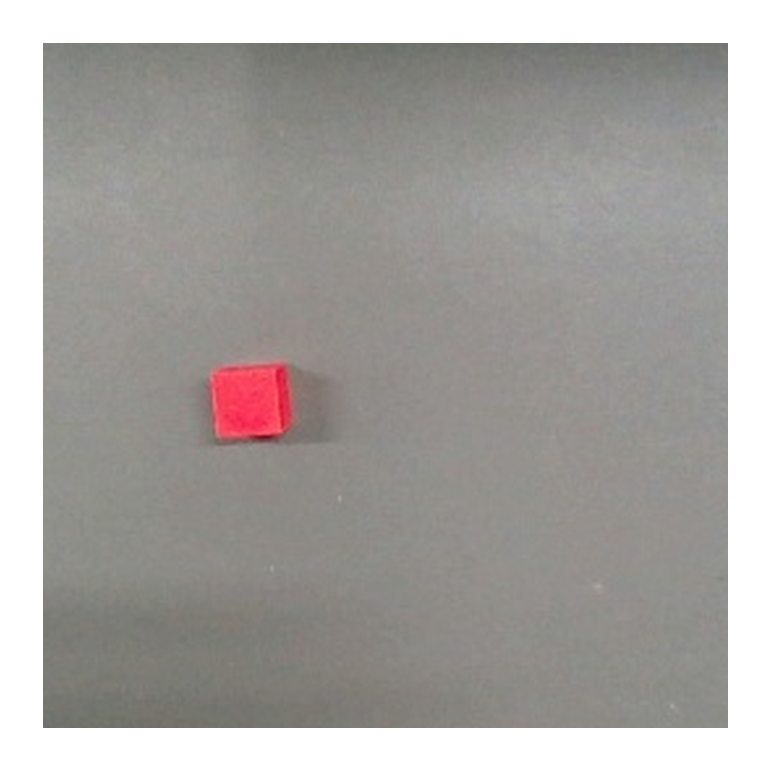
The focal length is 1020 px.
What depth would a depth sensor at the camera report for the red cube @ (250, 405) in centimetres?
about 56.1 cm
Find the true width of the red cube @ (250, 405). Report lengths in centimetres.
about 4.6 cm
